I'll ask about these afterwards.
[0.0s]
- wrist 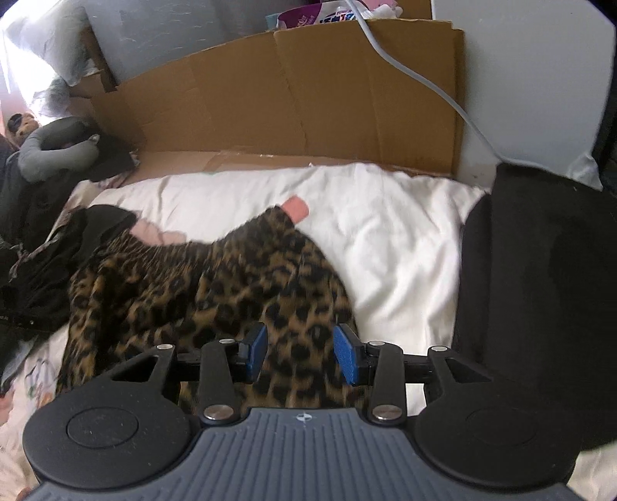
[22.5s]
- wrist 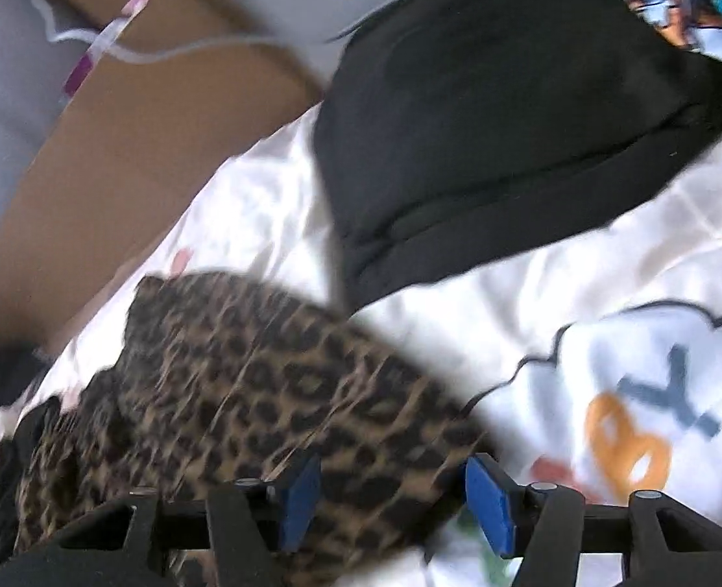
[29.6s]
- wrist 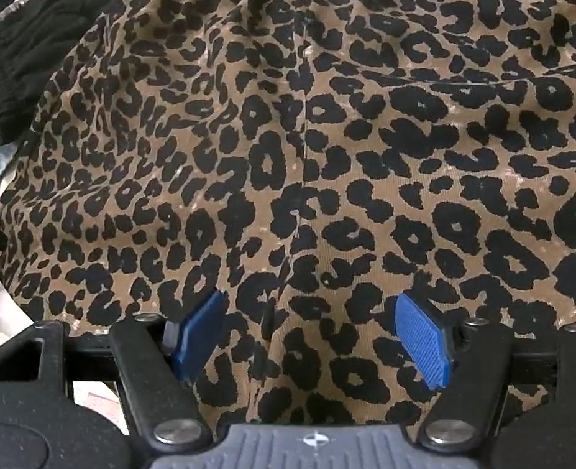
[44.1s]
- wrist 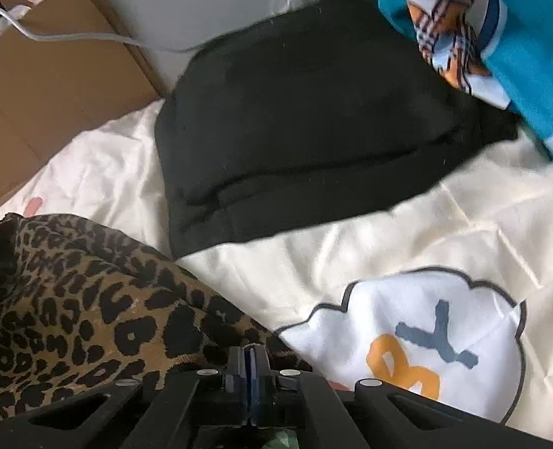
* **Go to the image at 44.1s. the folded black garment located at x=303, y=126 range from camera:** 25.9 cm
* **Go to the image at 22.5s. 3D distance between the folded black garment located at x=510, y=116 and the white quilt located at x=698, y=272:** 12.6 cm
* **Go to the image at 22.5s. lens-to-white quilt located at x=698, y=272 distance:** 16.5 cm
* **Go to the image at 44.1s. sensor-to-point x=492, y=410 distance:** 13.5 cm
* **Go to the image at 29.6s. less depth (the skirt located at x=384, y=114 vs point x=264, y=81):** the skirt located at x=384, y=114
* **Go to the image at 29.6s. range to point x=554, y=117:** 22.6 cm
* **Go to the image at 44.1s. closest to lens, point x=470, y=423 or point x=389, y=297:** point x=470, y=423
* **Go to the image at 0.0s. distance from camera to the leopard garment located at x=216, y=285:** 28.1 cm
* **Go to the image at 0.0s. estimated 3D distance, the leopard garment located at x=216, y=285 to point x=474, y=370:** 25.3 cm
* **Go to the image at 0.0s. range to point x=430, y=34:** 20.6 cm
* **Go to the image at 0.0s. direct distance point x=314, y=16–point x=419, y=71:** 19.4 cm
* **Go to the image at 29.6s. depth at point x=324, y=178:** 25.5 cm
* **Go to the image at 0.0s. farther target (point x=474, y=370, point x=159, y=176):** point x=159, y=176
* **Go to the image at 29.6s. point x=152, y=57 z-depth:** 34.0 cm
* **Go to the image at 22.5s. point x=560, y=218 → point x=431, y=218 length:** 6.6 cm
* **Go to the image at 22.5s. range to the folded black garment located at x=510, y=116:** 23.8 cm
